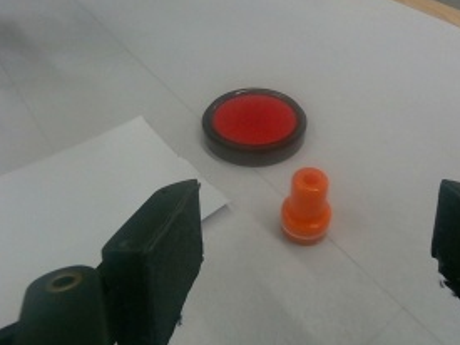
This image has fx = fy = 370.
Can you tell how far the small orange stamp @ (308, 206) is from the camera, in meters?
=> I'd say 0.17 m.
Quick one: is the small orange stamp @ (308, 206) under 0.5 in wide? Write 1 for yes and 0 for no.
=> 0
